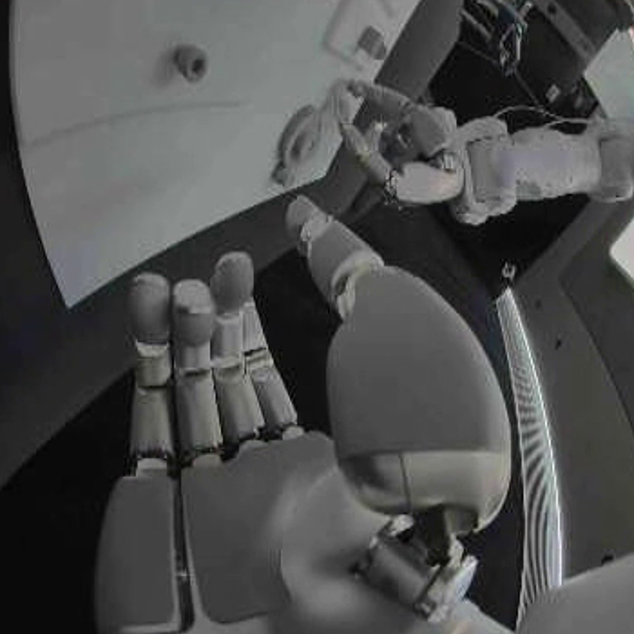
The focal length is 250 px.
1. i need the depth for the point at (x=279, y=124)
19.6 cm
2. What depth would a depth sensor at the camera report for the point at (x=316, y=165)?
33.2 cm
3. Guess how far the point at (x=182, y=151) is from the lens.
12.8 cm
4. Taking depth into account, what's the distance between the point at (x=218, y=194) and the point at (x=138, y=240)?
7.8 cm
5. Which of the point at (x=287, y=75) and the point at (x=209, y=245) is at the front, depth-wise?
The point at (x=287, y=75)
